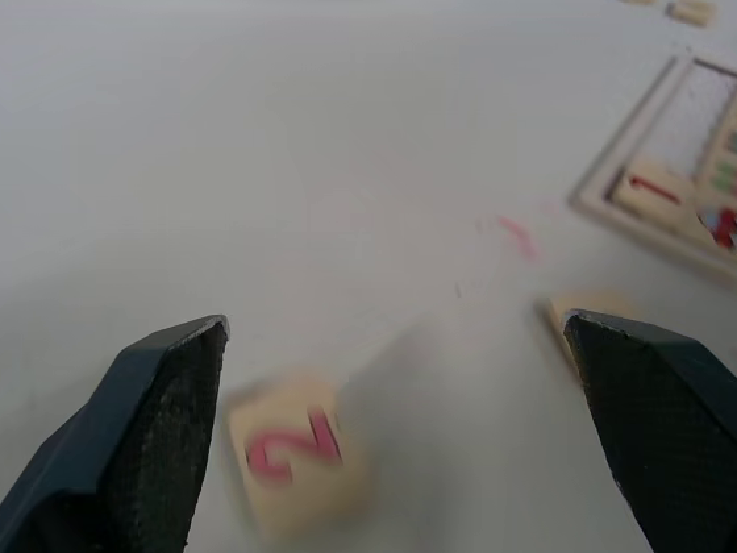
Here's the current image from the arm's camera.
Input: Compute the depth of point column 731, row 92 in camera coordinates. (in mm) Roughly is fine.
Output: Somewhere near 296mm.
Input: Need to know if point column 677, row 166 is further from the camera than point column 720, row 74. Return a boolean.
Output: False
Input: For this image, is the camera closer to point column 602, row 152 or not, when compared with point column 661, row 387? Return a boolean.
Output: False
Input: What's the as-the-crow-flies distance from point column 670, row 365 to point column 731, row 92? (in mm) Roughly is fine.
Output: It's about 298mm.
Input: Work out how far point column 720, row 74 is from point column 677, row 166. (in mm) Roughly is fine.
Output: That's roughly 133mm.
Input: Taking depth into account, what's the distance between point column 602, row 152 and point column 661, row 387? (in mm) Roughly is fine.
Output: They're about 193mm apart.
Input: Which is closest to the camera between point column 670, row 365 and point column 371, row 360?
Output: Point column 670, row 365 is the nearer one.
